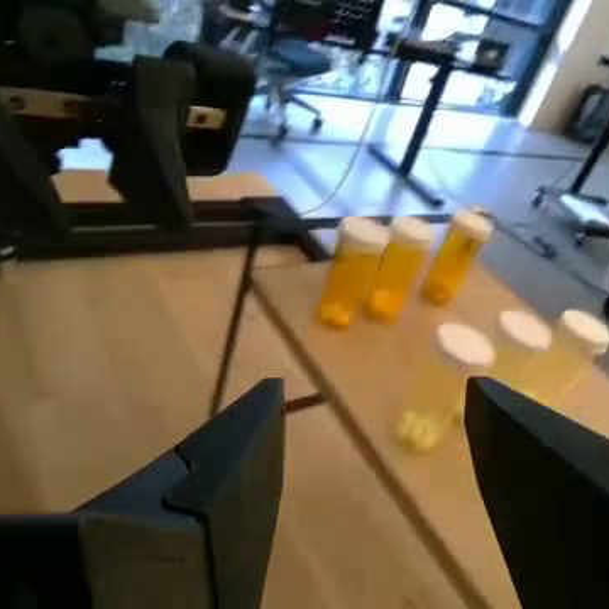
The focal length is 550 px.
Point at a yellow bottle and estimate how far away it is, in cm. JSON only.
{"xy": [410, 230], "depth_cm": 30.5}
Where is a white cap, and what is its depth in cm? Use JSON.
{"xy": [466, 347], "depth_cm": 23.0}
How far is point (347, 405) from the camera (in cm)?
27.1
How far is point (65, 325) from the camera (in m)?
0.46
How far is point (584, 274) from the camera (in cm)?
294.4
